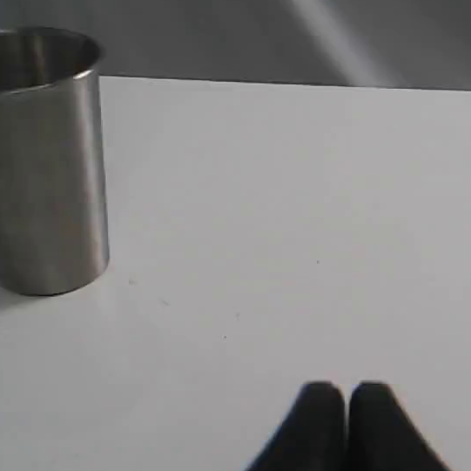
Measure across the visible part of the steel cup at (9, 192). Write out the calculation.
Physical span ≈ 13.9 cm
Edge pixels: (4, 29), (13, 291)
Apparent span = √((13 − 4)² + (291 − 29)²) = 262 px
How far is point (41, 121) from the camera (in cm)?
37.3
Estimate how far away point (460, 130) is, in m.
0.641
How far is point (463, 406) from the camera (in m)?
0.375
